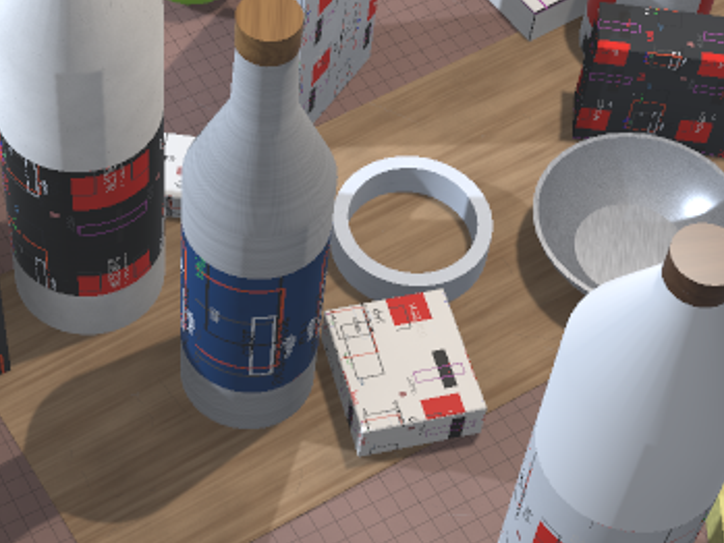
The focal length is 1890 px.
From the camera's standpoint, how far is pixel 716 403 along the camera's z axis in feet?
2.596

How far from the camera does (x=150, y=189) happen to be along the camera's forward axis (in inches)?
39.21

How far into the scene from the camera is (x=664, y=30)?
112.2 cm

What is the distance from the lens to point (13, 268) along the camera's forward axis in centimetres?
109.7

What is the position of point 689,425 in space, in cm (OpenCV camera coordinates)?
(13.4, 6.3, 79.3)

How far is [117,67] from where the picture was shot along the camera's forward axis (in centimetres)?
89.0

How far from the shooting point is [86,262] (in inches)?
39.92

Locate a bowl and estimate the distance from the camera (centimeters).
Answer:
(629,206), 115.3 centimeters

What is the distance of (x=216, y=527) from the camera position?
101.4 centimetres

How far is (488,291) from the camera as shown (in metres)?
1.115
